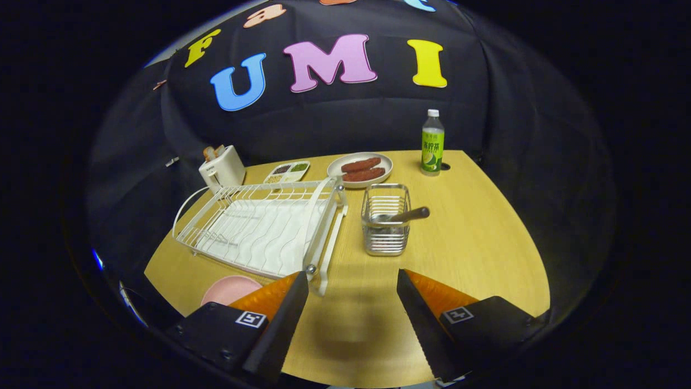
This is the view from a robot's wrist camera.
* **sensor-to-surface at x=388, y=170 distance:** 52.8 centimeters
* **the pink plate @ x=223, y=287 depth estimate:** 24.2 centimeters
* **foreground pick, the dish rack @ x=260, y=227 vs the surface at x=280, y=166:** the dish rack @ x=260, y=227
* **estimated depth of the desk @ x=465, y=239:** 28.6 centimeters
* **the surface at x=369, y=263 depth estimate:** 28.9 centimeters
* **farther from viewpoint the surface at x=327, y=233 vs the surface at x=393, y=257:** the surface at x=327, y=233
* **distance camera to the surface at x=336, y=252:** 32.3 centimeters
* **the surface at x=291, y=238 depth from viewpoint:** 36.5 centimeters
